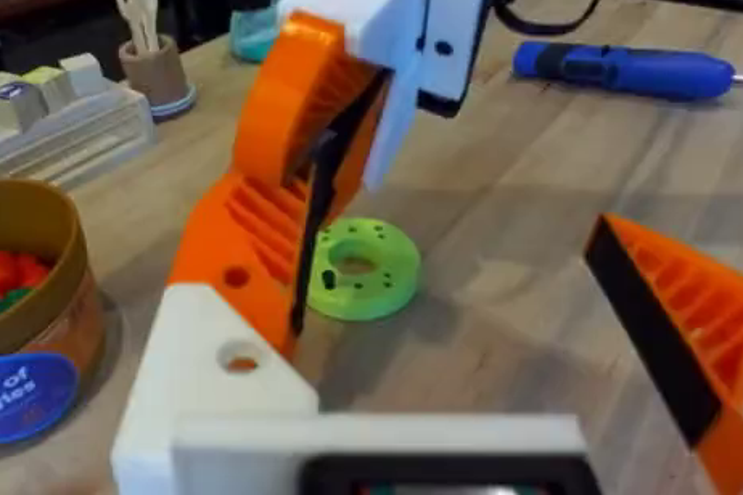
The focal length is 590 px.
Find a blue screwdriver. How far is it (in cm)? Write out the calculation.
Position in the image: (684, 76)
Edge pixels: (635, 92), (638, 48)
Span in pixels = √((638 - 635)² + (92 - 48)²) = 44 px
Real span ≈ 4.3 cm
Depth = focal length · real span / span in pixels = 590 · 4.3 / 44 = 57.7 cm
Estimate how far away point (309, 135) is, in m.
0.183
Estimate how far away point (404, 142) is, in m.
0.555
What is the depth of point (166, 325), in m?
0.122
